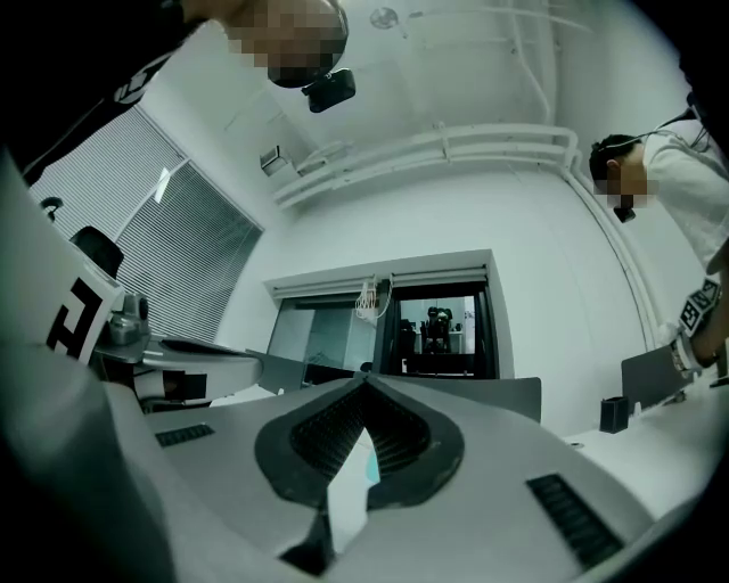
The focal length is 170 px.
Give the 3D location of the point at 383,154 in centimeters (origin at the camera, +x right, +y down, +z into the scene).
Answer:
(16.9, -138.3, 144.6)

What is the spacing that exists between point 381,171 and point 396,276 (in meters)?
1.089

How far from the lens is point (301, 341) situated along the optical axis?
1.797 meters

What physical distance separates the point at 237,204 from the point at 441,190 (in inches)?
82.95

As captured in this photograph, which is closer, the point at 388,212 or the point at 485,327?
the point at 485,327

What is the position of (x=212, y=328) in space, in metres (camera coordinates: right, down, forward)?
(-1.462, 0.339, 1.304)

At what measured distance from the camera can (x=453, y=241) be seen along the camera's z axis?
1.069 meters

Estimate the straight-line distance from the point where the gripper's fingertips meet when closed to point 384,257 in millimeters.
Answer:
1182

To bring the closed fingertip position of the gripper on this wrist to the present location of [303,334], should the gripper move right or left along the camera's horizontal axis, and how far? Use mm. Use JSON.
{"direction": "left", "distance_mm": 687}

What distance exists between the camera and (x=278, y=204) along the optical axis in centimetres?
200.2

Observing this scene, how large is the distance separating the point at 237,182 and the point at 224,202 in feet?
0.980

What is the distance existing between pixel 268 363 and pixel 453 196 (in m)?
1.992

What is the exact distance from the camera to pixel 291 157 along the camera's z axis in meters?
1.762

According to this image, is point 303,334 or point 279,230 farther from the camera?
point 279,230

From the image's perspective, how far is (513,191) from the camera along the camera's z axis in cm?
105.4

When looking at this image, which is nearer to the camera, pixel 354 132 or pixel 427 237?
pixel 427 237

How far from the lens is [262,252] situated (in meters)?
1.837

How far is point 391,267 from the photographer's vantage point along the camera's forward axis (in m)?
1.270

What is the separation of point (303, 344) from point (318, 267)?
873 millimetres

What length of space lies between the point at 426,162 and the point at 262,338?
250.9 cm

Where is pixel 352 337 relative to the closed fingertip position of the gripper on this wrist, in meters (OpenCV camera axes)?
(-0.123, 0.372, 1.496)

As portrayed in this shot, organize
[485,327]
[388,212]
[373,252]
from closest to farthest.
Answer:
[485,327], [373,252], [388,212]

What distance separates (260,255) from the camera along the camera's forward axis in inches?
71.24

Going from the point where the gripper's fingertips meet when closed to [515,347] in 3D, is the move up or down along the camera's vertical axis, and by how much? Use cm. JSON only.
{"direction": "down", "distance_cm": 21.4}

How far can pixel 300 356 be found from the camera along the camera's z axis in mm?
1721

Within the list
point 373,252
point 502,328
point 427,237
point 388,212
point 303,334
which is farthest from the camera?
point 303,334

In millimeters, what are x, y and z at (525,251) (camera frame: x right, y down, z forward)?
(992, -261, 833)
